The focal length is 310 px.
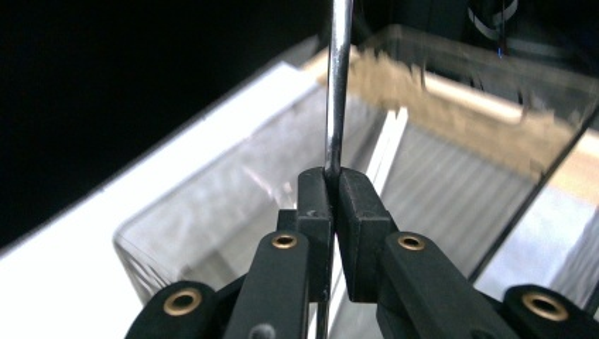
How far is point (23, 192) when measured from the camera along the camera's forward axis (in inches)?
30.93

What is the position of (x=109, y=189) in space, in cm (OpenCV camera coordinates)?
(-18.7, 2.0, 30.1)

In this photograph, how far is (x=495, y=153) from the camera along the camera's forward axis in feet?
0.813

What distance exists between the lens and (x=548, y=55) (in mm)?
1275

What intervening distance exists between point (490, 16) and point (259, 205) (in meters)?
1.415

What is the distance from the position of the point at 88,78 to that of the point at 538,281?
94.7cm

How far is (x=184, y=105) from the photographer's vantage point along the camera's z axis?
1.029 meters

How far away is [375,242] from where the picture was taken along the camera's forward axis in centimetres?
7.3

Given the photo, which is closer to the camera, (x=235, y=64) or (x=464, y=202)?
(x=464, y=202)

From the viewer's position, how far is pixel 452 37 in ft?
3.644

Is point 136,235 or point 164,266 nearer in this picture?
point 136,235

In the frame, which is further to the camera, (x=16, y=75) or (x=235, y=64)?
(x=235, y=64)

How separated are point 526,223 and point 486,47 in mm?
1363

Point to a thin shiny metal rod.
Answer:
(336, 85)

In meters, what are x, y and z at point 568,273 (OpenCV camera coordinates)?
(0.168, 0.065, 0.190)

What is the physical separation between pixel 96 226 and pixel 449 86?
1.101 ft

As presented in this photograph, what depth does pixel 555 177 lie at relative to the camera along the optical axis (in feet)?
0.750

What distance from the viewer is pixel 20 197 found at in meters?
0.785
